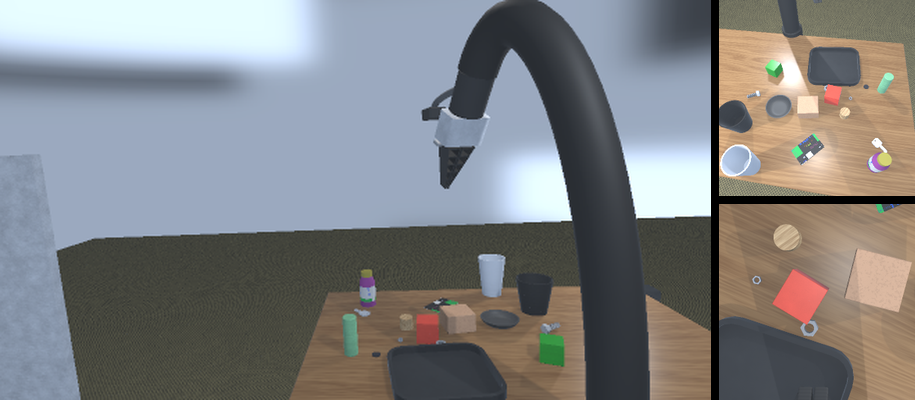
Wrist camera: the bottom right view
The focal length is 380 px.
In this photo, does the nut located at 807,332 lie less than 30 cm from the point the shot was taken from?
no
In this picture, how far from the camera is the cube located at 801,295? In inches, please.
17.1 in
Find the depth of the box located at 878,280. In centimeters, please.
43.0 cm
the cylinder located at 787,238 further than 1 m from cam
no
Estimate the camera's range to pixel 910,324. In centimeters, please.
47.4 cm
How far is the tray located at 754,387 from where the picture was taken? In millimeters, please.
493 mm
